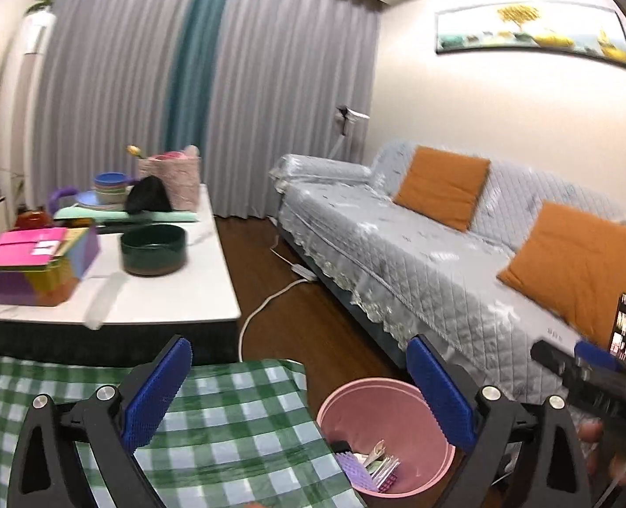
The white coffee table located at column 159, row 295 sits 39 cm from the camera.
Between the surface at column 421, row 64 and the surface at column 333, row 29, the lens is nearest to the surface at column 421, row 64.
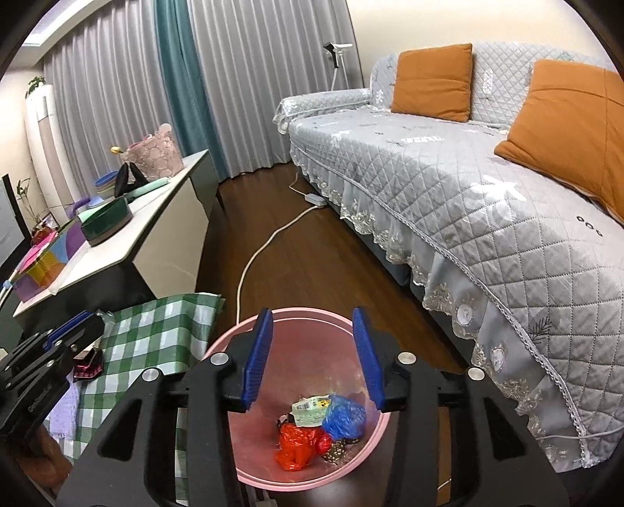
The green snack wrapper located at column 310, row 408 sits 41 cm from the camera.
Between the surface at column 412, row 368 and the grey quilted sofa located at column 488, row 195, the lens is nearest to the surface at column 412, row 368.
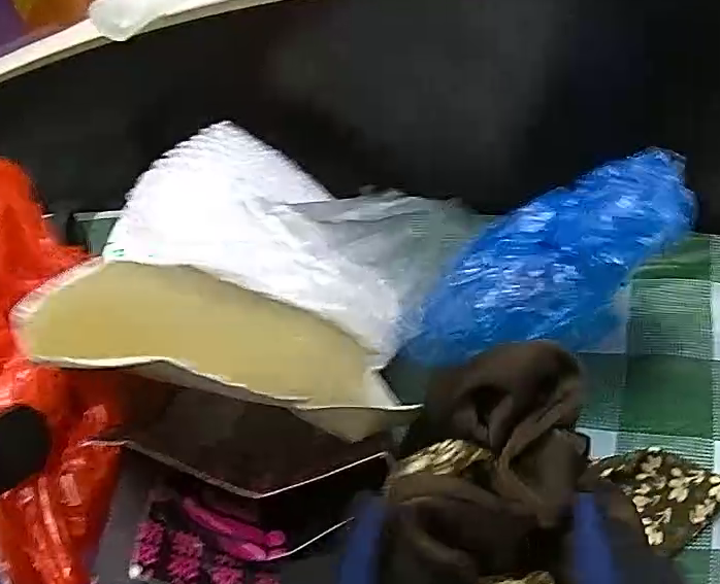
The red bag located at column 5, row 259 sits 18 cm from the camera.
Between the surface at column 247, row 509 and the cream paper bag located at column 211, row 341, the lens is nearest to the cream paper bag located at column 211, row 341.
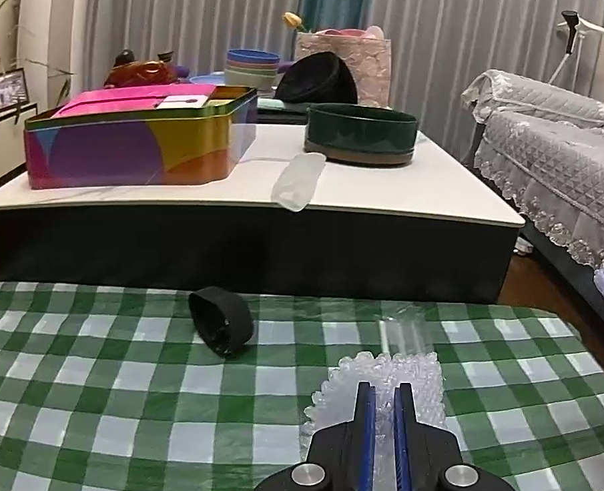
The surface at column 376, row 197 sits 39 cm from the camera.
Between the checked cloth located at column 53, row 457 and the surface at column 126, row 285, the lens is nearest to the checked cloth located at column 53, row 457.
